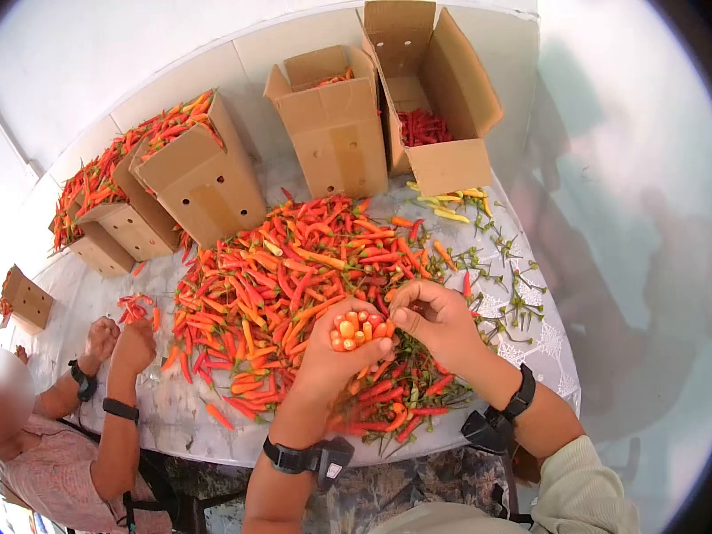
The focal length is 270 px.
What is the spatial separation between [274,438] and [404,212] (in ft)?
1.387

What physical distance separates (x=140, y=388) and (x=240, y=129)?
0.612 m

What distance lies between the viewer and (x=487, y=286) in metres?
0.396

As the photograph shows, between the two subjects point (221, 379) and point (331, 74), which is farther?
point (331, 74)

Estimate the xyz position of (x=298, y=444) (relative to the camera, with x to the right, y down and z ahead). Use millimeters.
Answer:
(-59, 194, 248)

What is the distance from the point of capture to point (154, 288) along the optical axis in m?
0.490

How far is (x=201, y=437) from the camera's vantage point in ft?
1.018

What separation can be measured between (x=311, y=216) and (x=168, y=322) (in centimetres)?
34.8

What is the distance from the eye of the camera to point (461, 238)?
0.452 metres

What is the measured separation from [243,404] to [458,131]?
0.612 meters

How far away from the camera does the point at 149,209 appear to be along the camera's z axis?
0.445 meters

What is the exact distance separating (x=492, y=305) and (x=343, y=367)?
26.0cm

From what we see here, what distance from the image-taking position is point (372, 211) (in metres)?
0.512

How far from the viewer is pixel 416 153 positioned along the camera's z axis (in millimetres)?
388

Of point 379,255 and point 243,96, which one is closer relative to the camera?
point 379,255

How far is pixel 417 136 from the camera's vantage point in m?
0.512

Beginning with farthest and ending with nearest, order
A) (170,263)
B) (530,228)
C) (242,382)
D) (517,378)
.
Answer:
(530,228), (170,263), (242,382), (517,378)

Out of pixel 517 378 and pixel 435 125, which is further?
pixel 435 125

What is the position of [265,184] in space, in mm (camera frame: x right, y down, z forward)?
(-213, -197, 605)

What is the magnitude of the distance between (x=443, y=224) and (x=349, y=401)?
0.335 m

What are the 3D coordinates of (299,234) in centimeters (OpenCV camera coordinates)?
(-8.8, -5.0, 41.9)

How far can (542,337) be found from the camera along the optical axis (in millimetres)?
336

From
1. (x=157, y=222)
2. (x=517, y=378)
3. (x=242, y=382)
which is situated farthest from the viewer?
(x=157, y=222)
